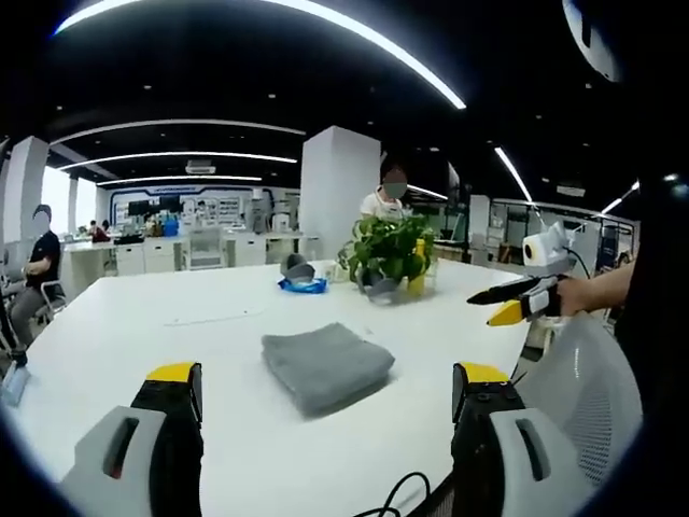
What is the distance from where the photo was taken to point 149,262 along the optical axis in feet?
6.457

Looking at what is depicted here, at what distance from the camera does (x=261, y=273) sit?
1.035 m

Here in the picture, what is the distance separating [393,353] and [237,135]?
495.0 centimetres

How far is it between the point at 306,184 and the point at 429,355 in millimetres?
4131

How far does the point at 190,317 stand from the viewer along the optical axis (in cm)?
50.7

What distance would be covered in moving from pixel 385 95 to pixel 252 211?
275.2 cm

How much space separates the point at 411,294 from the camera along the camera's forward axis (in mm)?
824

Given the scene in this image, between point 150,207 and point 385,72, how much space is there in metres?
5.887

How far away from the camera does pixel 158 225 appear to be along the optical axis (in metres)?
2.756

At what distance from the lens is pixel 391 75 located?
206.5 cm

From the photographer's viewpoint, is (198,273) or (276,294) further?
(198,273)

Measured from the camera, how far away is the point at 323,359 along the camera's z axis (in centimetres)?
37.7

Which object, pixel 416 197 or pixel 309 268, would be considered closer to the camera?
pixel 309 268

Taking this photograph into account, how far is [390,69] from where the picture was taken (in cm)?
195.3

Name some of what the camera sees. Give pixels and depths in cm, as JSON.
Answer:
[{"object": "grey towel", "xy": [326, 366], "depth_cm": 35.7}, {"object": "white tabletop", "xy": [162, 323], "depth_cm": 43.8}, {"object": "potted green plant", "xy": [389, 253], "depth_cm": 78.7}]

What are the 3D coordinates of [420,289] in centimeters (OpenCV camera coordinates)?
(31.8, 10.4, 81.5)

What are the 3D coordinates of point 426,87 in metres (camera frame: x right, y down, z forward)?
(1.186, -2.269, 2.148)

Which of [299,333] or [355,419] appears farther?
[299,333]
